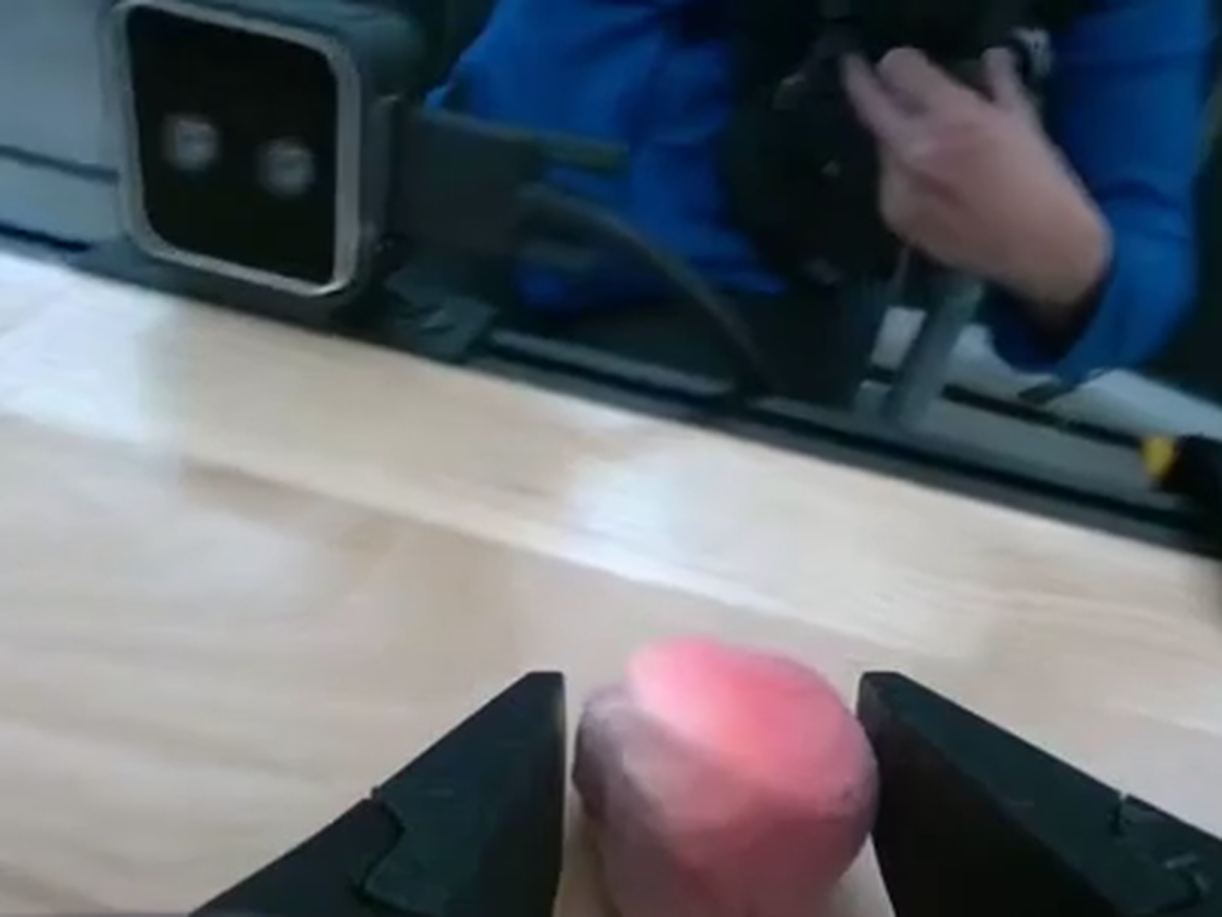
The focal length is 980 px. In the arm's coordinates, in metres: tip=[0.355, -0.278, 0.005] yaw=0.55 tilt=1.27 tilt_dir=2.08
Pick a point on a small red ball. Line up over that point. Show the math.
Small red ball: at (721, 794)
Going straight down, the gripper lands at: (721, 724)
Gap right in the picture: about -0.003 m
Gap up in the picture: about -0.018 m
Picture right, in the arm's axes = (cos(yaw), sin(yaw)) = (cos(0.55), sin(0.55)) = (0.853, 0.523)
Picture up, in the arm's axes = (-sin(yaw), cos(yaw)) = (-0.523, 0.853)
Move = gap right * picture right + gap up * picture up = -0.003 * (0.853, 0.523) + (-0.018) * (-0.523, 0.853) = (0.007, -0.017) m
Target = tip + move = (0.355, -0.278) + (0.007, -0.017) = (0.362, -0.295) m
Distance to move = sqrt(0.007^2 + (-0.017)^2) = 0.018 m
Lined up already (within 0.02 m)? 0.018 < 0.02, so yes
